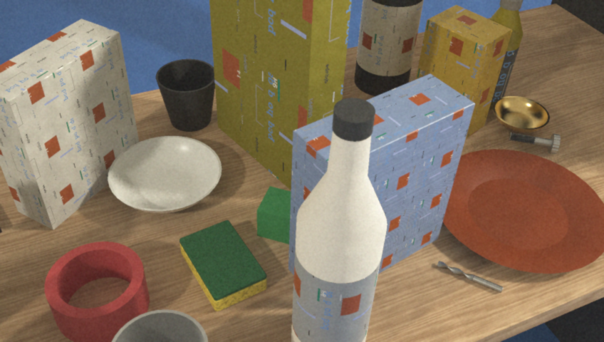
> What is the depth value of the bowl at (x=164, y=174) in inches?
32.4 in
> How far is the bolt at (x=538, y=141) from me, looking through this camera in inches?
34.7 in
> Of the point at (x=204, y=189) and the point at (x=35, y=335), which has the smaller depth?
the point at (x=35, y=335)
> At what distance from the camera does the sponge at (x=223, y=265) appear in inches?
26.9 in
